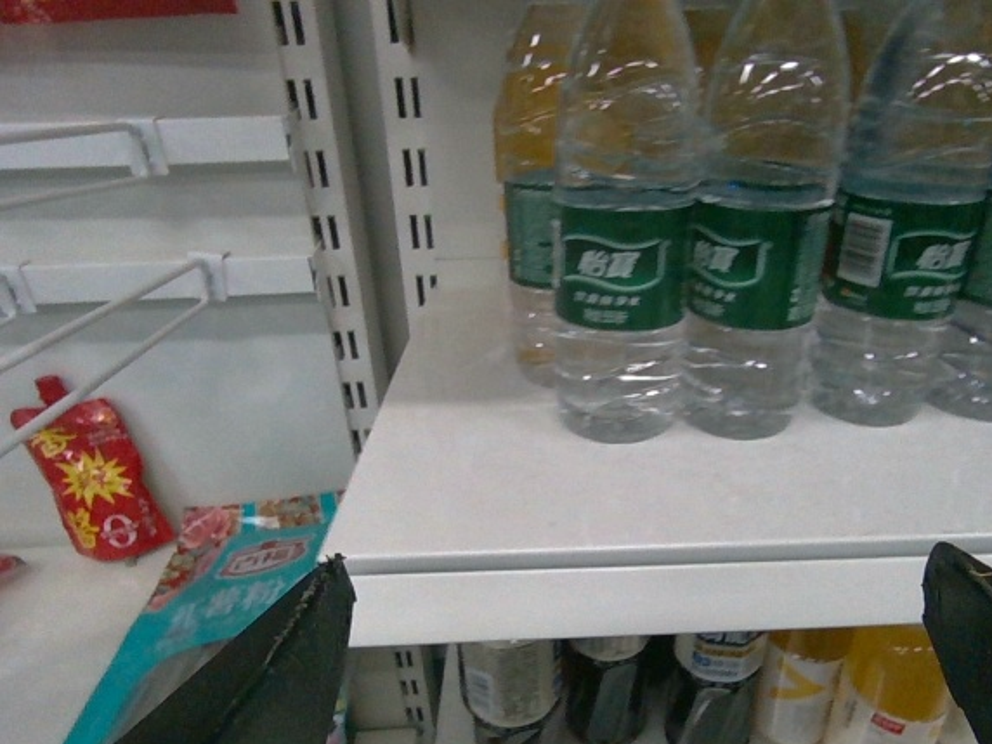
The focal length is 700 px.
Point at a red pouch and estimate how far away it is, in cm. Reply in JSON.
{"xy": [85, 476], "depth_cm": 61.3}
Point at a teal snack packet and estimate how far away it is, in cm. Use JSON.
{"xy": [224, 588], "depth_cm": 55.1}
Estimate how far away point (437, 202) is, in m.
0.541
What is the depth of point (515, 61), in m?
0.342
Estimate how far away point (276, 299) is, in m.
0.566
